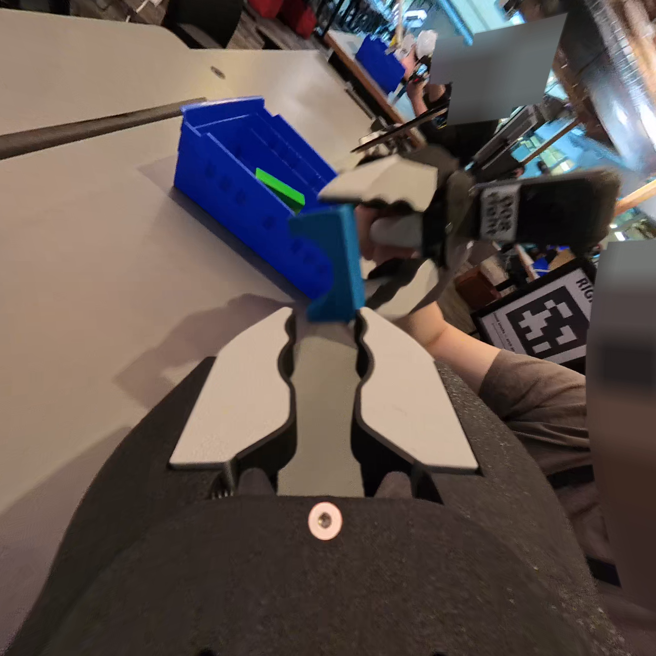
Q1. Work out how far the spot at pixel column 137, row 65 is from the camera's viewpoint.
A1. ~0.450 m

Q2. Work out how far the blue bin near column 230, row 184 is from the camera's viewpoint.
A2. ~0.347 m

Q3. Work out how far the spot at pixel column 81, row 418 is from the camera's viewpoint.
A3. ~0.215 m

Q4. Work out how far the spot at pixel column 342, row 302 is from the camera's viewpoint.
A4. ~0.151 m

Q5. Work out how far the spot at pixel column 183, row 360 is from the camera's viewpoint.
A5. ~0.284 m

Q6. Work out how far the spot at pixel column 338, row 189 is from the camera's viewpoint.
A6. ~0.143 m

